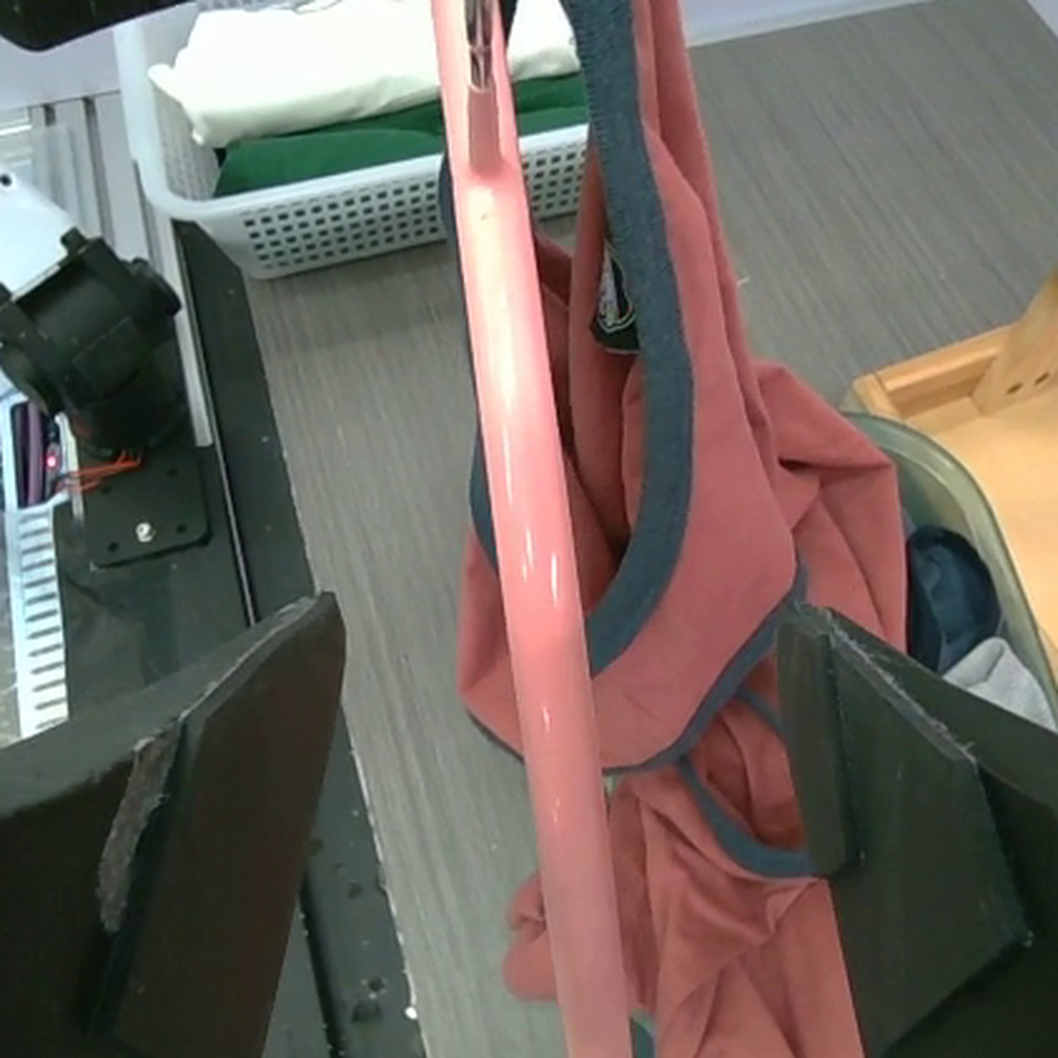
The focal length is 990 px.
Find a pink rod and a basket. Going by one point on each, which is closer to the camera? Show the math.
Pink rod: pixel (485, 149), depth ~ 15.5 cm
Basket: pixel (294, 229), depth ~ 62.0 cm
Comparison: 15.5 < 62.0
Answer: pink rod
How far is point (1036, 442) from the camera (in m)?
0.633
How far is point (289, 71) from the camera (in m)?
0.645
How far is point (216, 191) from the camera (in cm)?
61.7
